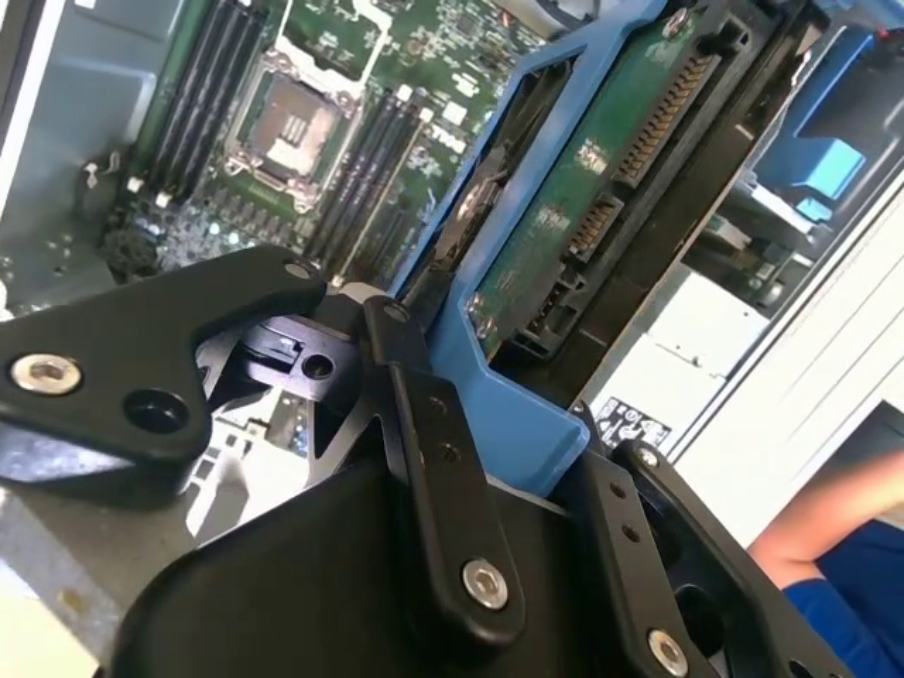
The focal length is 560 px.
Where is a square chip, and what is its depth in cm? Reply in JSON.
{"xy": [293, 127], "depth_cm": 40.8}
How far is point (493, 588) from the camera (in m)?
0.066
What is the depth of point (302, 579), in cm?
6.4
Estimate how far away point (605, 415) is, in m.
0.345
